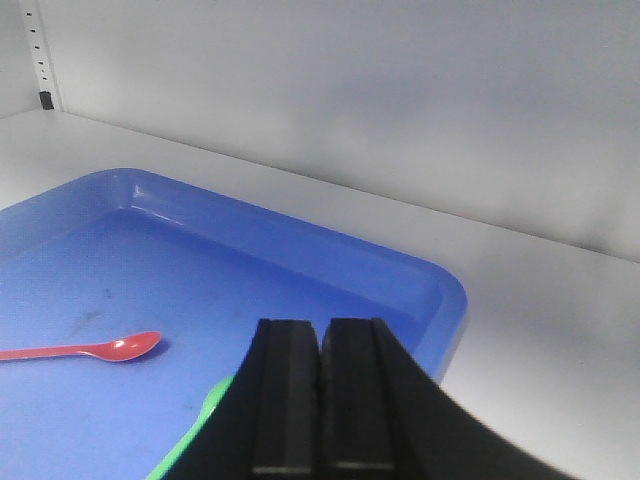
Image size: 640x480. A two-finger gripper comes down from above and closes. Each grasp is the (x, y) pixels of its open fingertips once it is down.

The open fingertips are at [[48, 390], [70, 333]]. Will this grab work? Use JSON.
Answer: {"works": false, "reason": "misses"}

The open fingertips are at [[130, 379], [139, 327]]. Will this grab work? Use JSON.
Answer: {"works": true}

